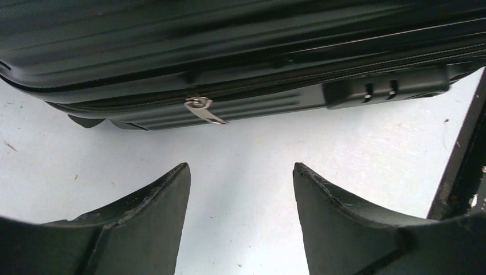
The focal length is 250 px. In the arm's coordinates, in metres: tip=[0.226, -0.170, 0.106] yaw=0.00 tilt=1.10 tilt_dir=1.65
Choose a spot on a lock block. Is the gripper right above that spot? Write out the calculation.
Lock block: pixel (387, 91)
Going straight down, the gripper lands at: (258, 176)
Offset right in the image ≈ 0.089 m
Offset up in the image ≈ 0.045 m
Image right, in the arm's axes = (cos(yaw), sin(yaw)) = (cos(0.00), sin(0.00)) = (1.000, 0.000)
Image up, in the arm's axes = (-sin(yaw), cos(yaw)) = (0.000, 1.000)
Move = offset right × image right + offset up × image up = 0.089 × (1.000, 0.000) + 0.045 × (0.000, 1.000) = (0.089, 0.045) m
Goal = tip + move = (0.226, -0.170) + (0.089, 0.045) = (0.315, -0.125) m
Distance to move = √(0.089² + 0.045²) = 0.100 m
Lined up (within 0.02 m)? 0.100 ≥ 0.02, so no
